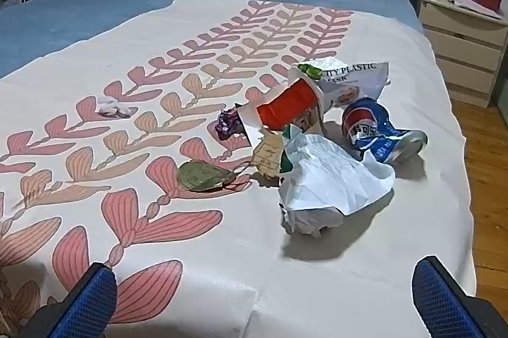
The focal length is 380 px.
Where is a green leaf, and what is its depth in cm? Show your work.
Pixel: (206, 177)
Edges: (176, 173), (232, 182)
Size in pixels = sqrt((232 - 176)**2 + (182 - 173)**2) = 57 px
Physical size ~ 5.6 cm
Depth = focal length * physical size / size in pixels = 380 * 5.6 / 57 = 37.3 cm
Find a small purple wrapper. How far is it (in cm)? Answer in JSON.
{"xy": [227, 126], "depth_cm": 47.5}
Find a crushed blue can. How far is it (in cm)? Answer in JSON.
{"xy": [379, 135], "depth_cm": 40.1}
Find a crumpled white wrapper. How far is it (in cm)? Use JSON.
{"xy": [333, 177], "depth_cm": 31.0}
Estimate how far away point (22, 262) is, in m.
0.256
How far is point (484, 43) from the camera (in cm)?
163.8
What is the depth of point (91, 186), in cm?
33.3
